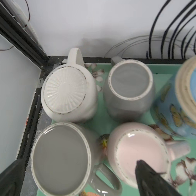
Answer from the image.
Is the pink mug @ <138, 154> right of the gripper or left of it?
In this image, the pink mug @ <138, 154> sits on the gripper's right.
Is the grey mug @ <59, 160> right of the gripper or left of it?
In this image, the grey mug @ <59, 160> sits on the gripper's left.
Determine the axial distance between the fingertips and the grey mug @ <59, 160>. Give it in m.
Only counting the approach direction, the grey mug @ <59, 160> is forward of the fingertip plane by 0.037 meters.
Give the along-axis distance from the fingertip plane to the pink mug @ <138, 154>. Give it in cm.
Looking down the gripper's axis, the fingertips are behind the pink mug @ <138, 154> by 3.1 centimeters.
